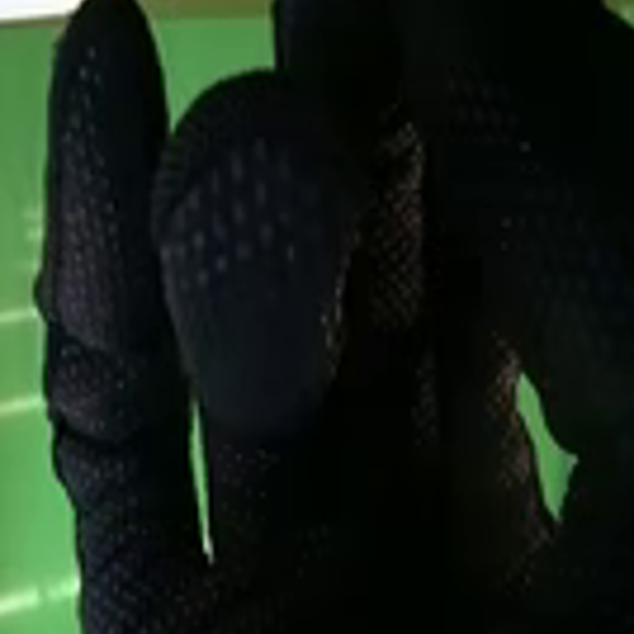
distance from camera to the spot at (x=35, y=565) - 0.745 m.
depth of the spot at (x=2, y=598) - 0.732 m.
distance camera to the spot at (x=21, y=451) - 0.722 m.
